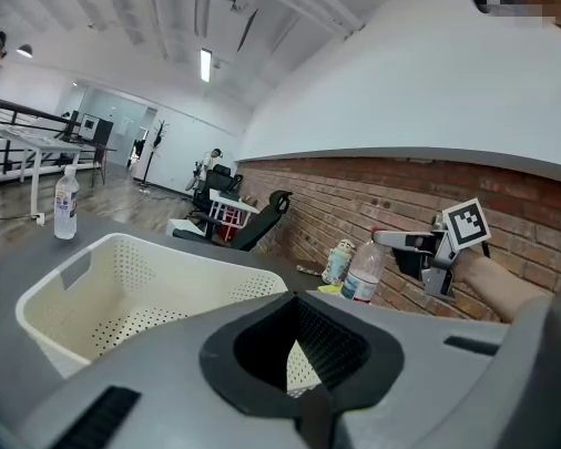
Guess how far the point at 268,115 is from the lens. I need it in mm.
2490 mm
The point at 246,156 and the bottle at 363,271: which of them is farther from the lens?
the point at 246,156
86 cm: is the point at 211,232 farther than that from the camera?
yes
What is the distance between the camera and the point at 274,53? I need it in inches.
76.1 in
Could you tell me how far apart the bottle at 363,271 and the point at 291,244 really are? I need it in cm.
102.6 cm
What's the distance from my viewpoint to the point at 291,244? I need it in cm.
130.9 cm
